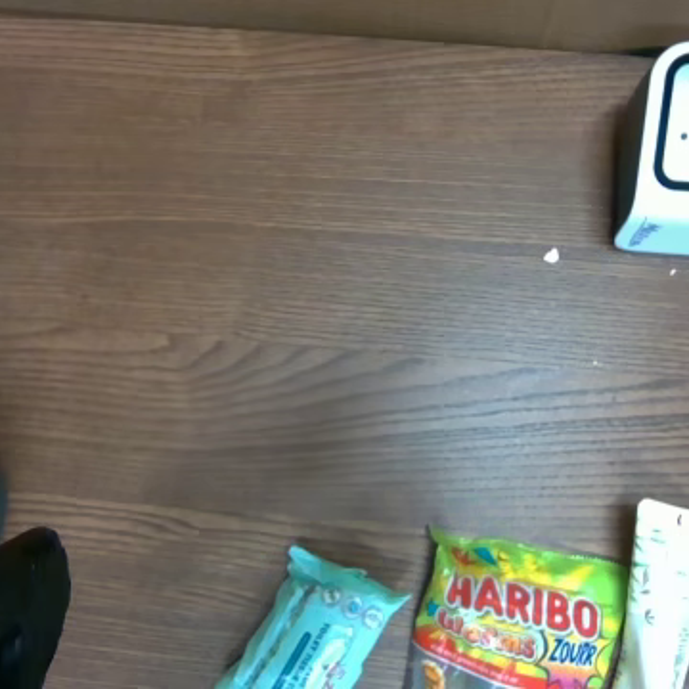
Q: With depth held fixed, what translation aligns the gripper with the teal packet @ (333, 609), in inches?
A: 1.3 left, then 9.8 down
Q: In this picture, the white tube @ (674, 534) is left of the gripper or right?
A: right
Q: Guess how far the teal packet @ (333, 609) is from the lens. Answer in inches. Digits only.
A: 15.4
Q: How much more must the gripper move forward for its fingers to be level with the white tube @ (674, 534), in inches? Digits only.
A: 9.2
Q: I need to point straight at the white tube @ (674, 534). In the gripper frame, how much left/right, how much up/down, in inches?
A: 7.3 right, then 8.3 down
